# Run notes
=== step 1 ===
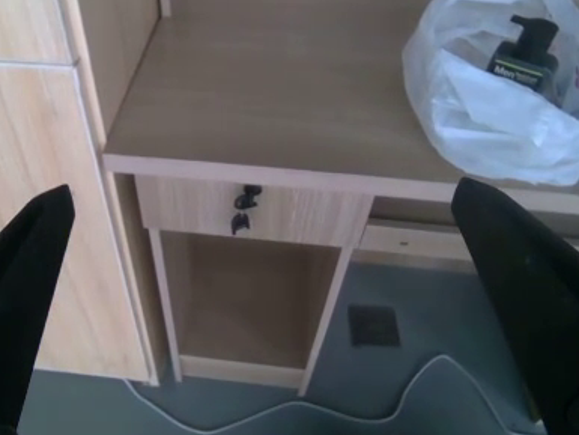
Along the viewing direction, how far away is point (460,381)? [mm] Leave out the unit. 1013
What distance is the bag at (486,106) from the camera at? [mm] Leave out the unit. 475
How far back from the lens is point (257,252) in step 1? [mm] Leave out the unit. 1022
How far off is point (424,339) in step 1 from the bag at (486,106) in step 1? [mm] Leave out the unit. 680
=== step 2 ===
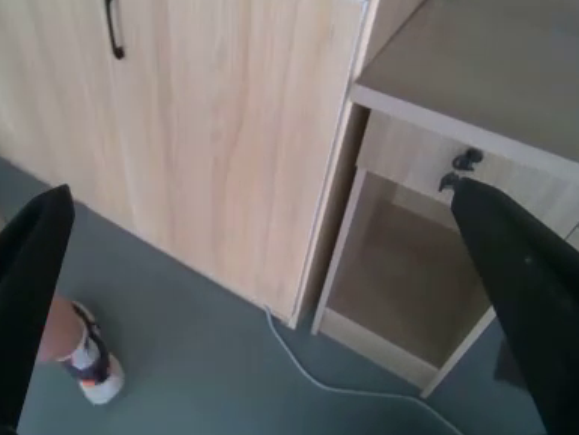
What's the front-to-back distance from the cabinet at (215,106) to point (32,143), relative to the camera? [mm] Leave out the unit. 296
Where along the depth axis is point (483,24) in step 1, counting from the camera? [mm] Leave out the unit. 647
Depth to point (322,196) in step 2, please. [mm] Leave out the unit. 738
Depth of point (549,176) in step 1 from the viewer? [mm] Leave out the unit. 515
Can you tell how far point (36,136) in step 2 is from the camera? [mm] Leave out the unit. 984
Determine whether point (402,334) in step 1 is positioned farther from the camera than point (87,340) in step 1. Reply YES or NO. YES
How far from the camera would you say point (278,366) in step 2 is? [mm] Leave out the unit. 976
